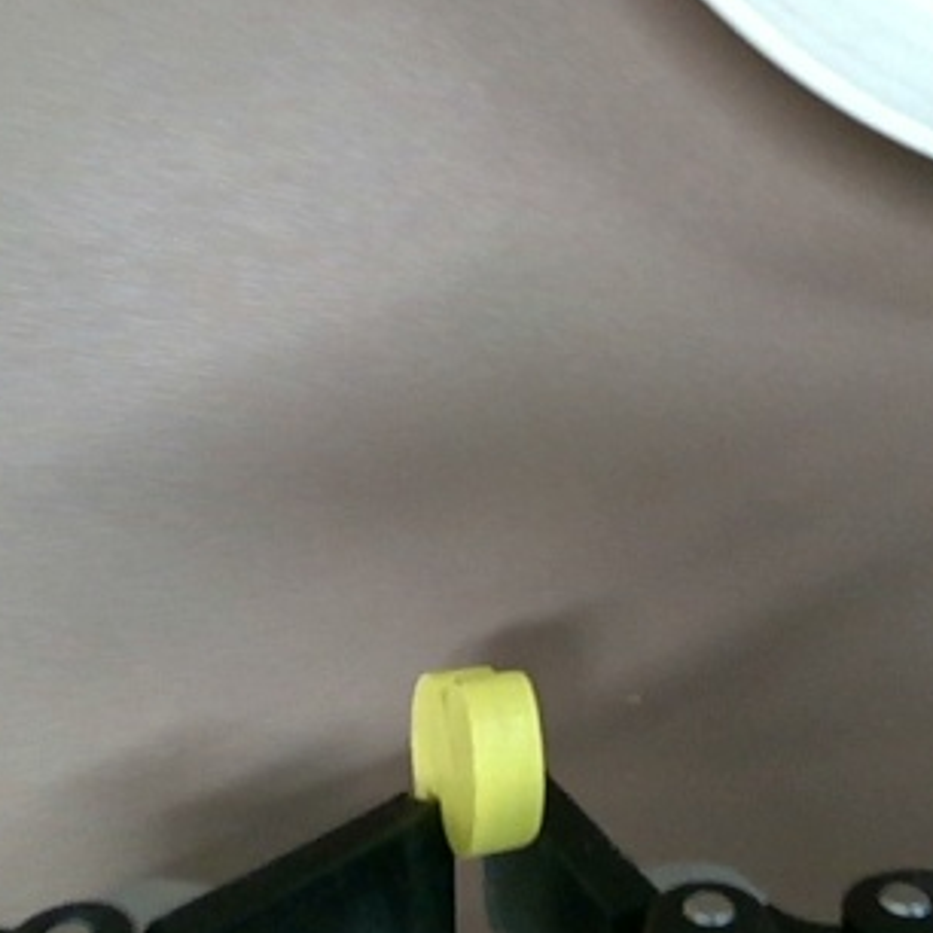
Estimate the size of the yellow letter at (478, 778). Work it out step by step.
Real size ≈ 2.3 cm
Endpoints: (470, 670), (485, 855)
Apparent size = √((485 - 470)² + (855 - 670)²) = 186 px
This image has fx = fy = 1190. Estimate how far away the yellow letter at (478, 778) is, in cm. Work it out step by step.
Depth = focal length × real size / apparent size = 1190 × 2.3 / 186 = 14.7 cm
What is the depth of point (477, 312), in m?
0.177
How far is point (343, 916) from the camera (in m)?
0.117
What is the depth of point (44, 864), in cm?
17.0
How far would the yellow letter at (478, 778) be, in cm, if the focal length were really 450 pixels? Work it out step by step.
Depth = focal length × real size / apparent size = 450 × 2.3 / 186 = 5.6 cm
